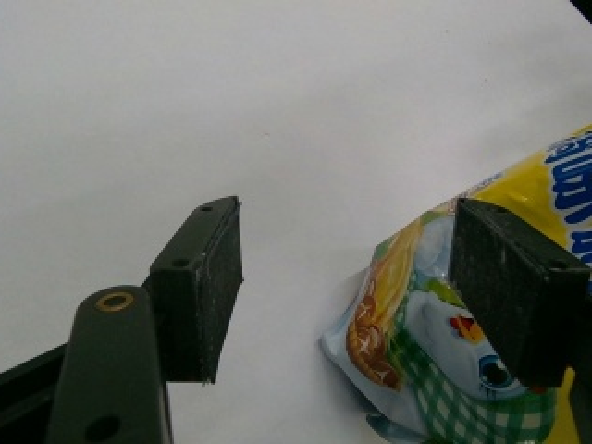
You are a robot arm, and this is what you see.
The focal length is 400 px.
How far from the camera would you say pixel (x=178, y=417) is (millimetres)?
157
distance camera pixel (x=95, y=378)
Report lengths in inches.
2.1
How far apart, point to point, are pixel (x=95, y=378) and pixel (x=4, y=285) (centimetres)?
13.3
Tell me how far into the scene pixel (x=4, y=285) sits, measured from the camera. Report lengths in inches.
6.1
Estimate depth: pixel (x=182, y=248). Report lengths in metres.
0.079
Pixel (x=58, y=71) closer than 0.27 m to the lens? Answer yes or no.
Yes
